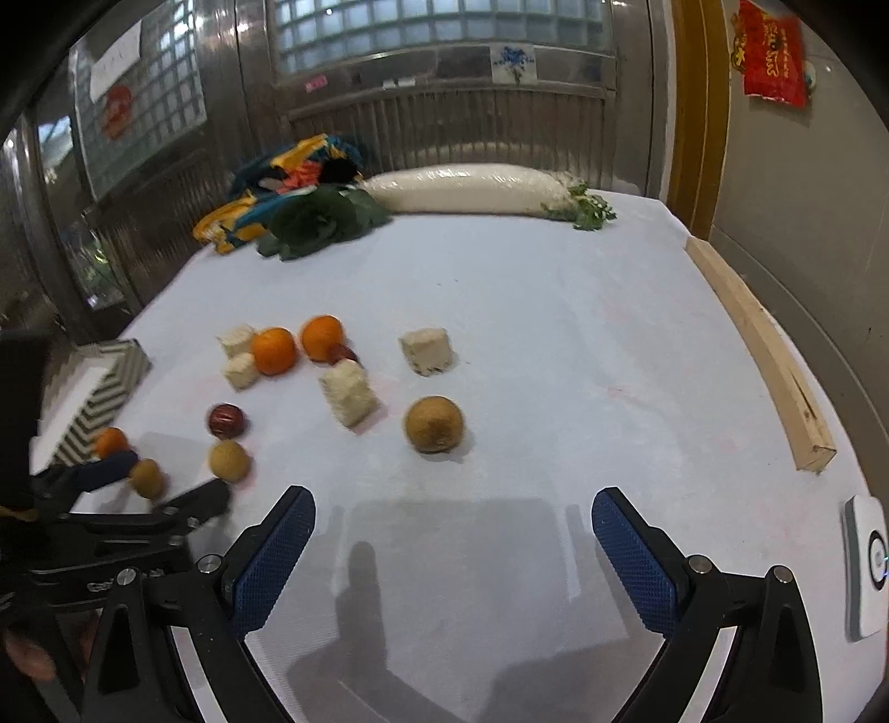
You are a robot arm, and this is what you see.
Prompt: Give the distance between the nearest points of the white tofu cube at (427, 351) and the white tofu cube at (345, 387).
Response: 3 cm

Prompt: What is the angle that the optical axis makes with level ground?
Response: 42°

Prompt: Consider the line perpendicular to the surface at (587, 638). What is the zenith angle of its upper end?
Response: 0°

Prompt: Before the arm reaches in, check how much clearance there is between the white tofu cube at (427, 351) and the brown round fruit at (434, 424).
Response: 4 cm

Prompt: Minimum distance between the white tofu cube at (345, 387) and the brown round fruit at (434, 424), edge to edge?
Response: 3 cm

